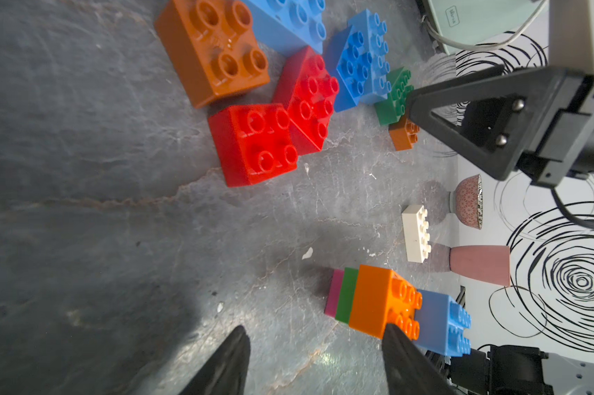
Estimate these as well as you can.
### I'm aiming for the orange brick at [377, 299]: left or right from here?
right

